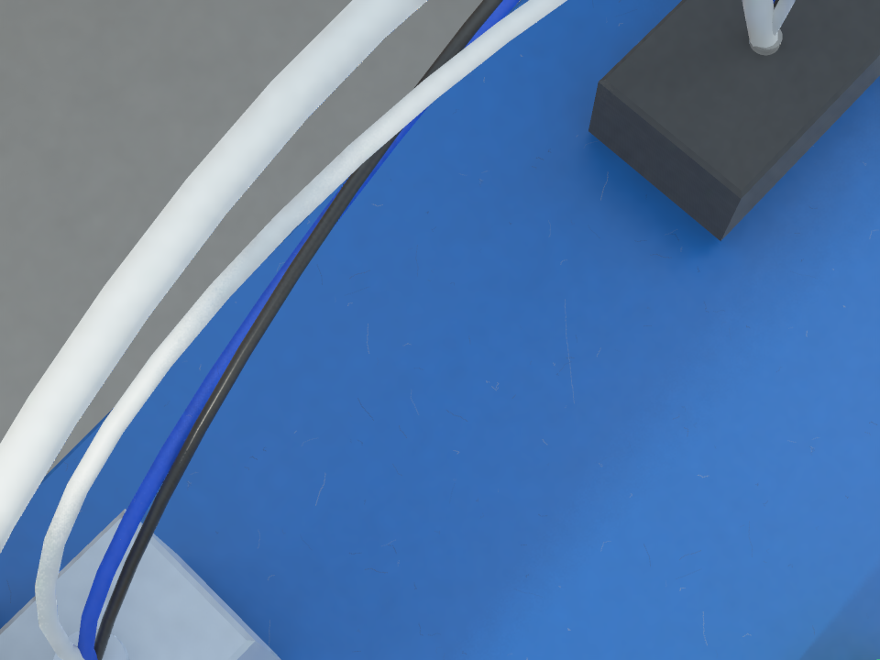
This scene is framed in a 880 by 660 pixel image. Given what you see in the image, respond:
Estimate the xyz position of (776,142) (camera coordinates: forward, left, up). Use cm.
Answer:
(58.6, -14.1, 7.8)

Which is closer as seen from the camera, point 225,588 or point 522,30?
point 522,30

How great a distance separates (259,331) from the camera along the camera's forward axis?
1.271 feet

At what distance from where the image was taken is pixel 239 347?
0.39m

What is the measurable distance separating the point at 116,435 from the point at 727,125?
12.78 inches

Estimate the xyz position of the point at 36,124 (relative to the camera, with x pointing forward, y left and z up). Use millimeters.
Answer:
(1563, 449, 229)

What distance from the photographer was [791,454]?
596 millimetres

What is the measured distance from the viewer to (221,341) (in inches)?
24.19

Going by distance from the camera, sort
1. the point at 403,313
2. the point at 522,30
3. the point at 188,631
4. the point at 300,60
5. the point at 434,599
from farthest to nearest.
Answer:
the point at 403,313 > the point at 434,599 > the point at 188,631 > the point at 522,30 > the point at 300,60

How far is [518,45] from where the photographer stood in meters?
0.66

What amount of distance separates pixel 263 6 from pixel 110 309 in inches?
53.56

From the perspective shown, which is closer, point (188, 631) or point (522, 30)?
point (522, 30)

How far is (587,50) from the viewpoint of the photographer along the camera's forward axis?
65.8cm

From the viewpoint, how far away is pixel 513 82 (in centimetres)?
65.3

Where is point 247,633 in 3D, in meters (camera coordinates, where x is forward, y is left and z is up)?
(0.473, 0.065, -0.102)

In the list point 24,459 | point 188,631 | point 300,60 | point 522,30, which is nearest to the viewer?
point 24,459

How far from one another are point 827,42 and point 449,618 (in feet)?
0.96

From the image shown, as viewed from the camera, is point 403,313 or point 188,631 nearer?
point 188,631

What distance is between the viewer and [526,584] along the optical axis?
58.0 centimetres

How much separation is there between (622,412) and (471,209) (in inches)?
4.50

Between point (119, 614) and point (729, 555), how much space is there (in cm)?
25.3

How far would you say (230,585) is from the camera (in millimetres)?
581

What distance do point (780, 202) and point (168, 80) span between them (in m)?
1.07
